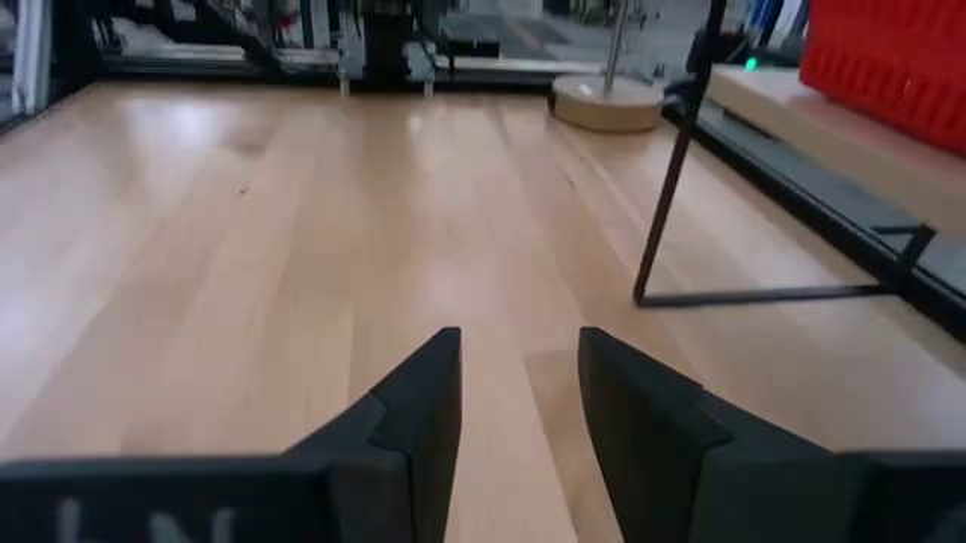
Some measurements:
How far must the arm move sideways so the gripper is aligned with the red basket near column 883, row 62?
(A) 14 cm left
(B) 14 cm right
(B)
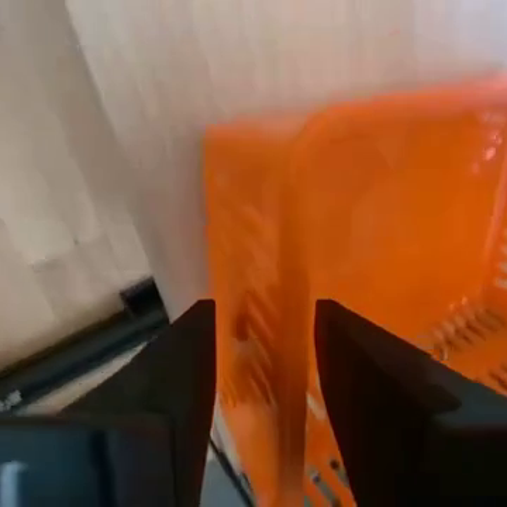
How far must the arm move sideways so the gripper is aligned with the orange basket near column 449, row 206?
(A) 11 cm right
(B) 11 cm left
(A)
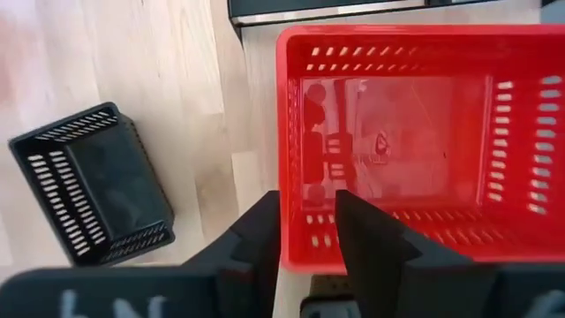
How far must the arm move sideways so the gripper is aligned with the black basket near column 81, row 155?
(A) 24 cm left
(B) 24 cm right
(A)
